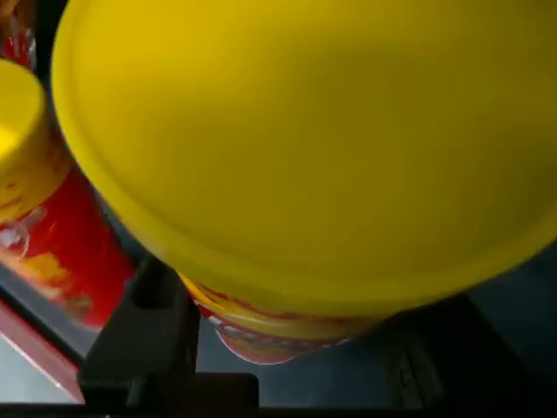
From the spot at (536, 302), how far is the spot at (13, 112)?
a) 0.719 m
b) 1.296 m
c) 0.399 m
c
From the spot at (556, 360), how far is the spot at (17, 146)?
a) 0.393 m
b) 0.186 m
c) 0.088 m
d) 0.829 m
a
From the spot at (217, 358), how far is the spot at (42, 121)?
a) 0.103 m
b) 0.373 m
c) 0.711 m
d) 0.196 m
d
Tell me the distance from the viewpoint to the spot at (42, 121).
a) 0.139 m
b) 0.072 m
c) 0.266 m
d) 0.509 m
a
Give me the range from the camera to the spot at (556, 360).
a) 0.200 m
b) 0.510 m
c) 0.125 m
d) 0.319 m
d
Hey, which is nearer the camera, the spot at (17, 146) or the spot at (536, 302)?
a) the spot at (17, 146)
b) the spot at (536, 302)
a
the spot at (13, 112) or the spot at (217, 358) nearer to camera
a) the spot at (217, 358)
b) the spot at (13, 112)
b
